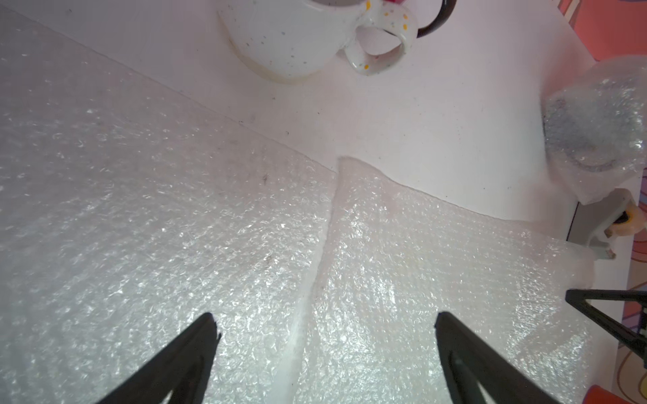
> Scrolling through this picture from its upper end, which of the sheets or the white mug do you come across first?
The white mug
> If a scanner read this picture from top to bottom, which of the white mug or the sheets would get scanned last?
The sheets
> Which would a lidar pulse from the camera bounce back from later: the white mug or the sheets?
The sheets
